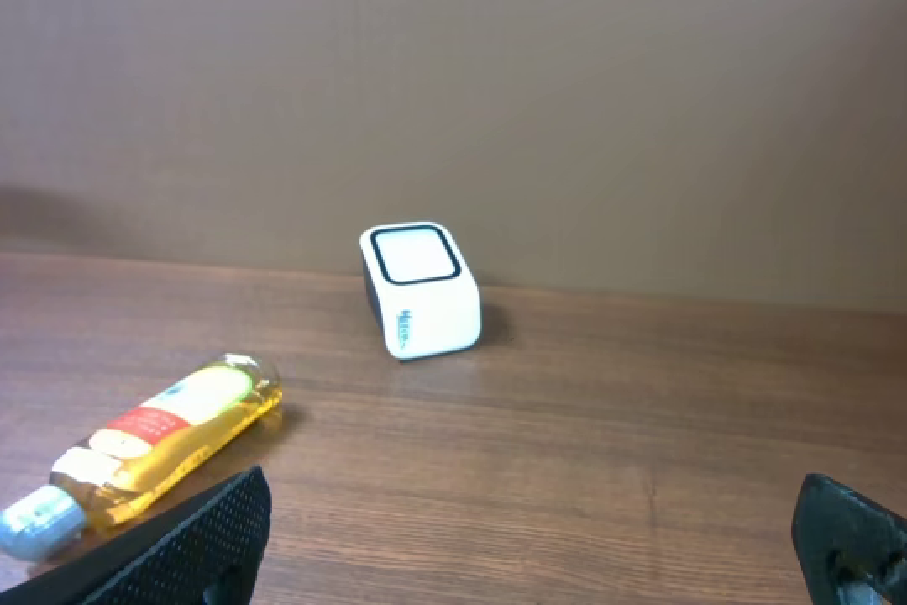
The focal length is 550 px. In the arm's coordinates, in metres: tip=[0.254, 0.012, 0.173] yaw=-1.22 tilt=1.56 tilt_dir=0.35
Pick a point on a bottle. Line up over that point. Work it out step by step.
Bottle: pixel (125, 464)
Where the gripper would land: below the image
Offset right in the image ≈ -0.219 m
Offset up in the image ≈ 0.160 m
Image right, in the arm's axes = (cos(yaw), sin(yaw)) = (cos(-1.22), sin(-1.22)) = (0.344, -0.939)
Image up, in the arm's axes = (-sin(yaw), cos(yaw)) = (0.939, 0.344)
Move = offset right × image right + offset up × image up = -0.219 × (0.344, -0.939) + 0.160 × (0.939, 0.344) = (0.075, 0.261) m
New position = tip + move = (0.254, 0.012) + (0.075, 0.261) = (0.329, 0.273) m
Distance to move = √(0.075² + 0.261²) = 0.272 m
Lined up to begin with (within 0.02 m)? 0.272 ≥ 0.02, so no
